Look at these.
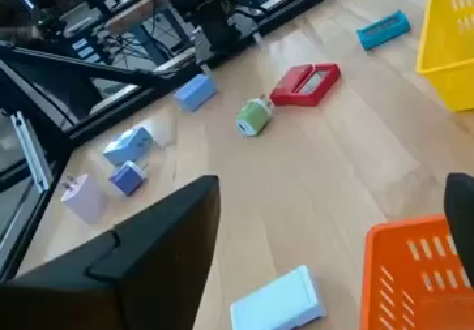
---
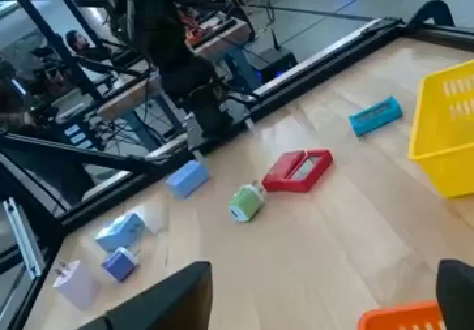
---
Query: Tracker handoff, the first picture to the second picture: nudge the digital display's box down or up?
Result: Down
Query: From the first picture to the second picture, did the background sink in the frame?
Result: Yes
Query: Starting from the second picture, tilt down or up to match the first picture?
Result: Down
